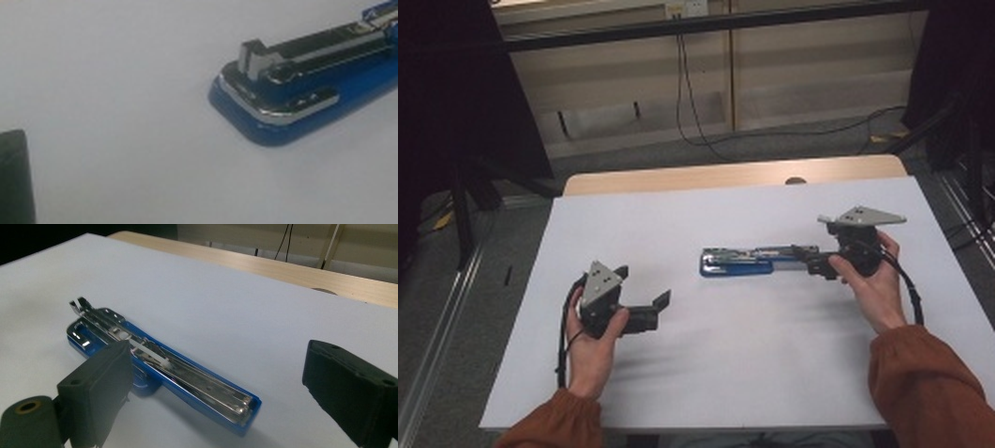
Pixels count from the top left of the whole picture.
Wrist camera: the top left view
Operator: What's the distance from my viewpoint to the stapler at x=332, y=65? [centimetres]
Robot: 24.3cm
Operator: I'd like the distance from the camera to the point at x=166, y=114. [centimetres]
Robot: 24.2cm
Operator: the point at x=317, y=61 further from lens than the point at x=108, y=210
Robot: yes
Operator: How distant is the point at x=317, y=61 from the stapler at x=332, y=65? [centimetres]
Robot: 0.9cm
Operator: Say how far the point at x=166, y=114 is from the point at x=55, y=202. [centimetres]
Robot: 7.6cm
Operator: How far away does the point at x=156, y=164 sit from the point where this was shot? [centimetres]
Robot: 21.3cm
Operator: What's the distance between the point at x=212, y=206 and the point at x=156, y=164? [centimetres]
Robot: 3.5cm
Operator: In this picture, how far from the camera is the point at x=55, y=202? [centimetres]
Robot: 19.3cm
